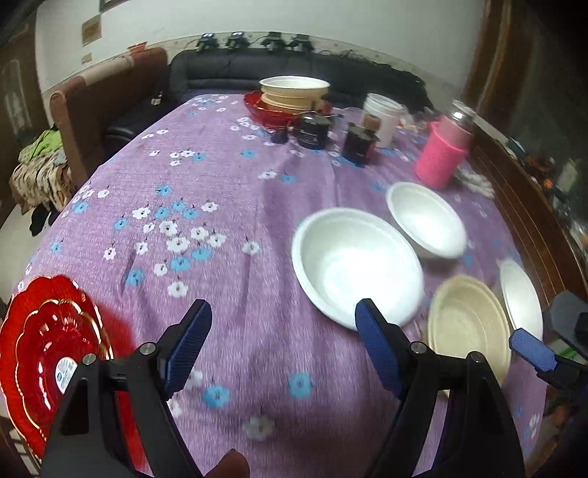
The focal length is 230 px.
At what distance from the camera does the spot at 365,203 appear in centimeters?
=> The depth of the spot at 365,203 is 31.0 centimeters.
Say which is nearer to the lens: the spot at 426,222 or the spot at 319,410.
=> Of the spot at 426,222 and the spot at 319,410, nearest the camera position is the spot at 319,410.
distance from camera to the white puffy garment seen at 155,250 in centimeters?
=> This photo doesn't show any white puffy garment.
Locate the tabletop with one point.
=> 228,191
